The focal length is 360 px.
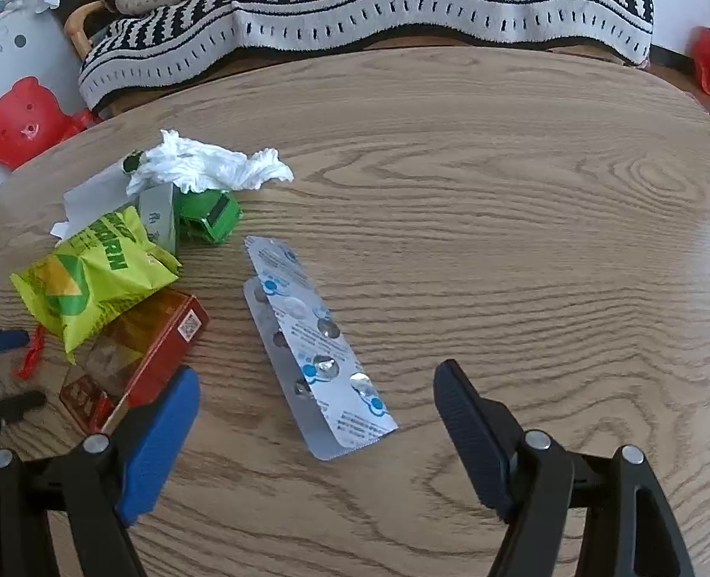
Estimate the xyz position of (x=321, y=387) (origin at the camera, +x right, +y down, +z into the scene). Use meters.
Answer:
(-0.012, 0.038, 0.136)

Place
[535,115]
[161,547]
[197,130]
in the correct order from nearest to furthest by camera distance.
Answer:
[161,547] → [535,115] → [197,130]

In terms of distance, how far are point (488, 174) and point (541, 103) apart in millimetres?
114

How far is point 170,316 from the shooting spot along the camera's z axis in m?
0.16

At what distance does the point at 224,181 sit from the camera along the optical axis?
0.21 meters

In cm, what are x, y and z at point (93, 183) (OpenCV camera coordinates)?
(-21.5, -8.7, 23.3)

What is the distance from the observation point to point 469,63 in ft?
0.96

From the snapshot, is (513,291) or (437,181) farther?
(437,181)

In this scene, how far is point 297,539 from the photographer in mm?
125

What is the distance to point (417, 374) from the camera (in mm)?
157

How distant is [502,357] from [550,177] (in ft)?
0.42

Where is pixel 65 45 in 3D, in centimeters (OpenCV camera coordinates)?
(-127.1, -110.2, 94.6)

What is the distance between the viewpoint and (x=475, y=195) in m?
0.20

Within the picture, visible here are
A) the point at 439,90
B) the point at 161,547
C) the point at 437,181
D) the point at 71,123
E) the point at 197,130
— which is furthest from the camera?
the point at 71,123

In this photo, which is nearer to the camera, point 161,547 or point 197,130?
point 161,547

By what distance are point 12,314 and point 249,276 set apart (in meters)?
0.26

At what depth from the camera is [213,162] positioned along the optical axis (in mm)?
208

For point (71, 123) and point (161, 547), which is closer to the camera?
point (161, 547)

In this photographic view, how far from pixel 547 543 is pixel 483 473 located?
3.1cm

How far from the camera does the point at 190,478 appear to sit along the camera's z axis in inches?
5.65

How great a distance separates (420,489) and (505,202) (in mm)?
161

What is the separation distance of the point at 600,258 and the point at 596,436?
0.317 feet

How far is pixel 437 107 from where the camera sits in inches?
10.14
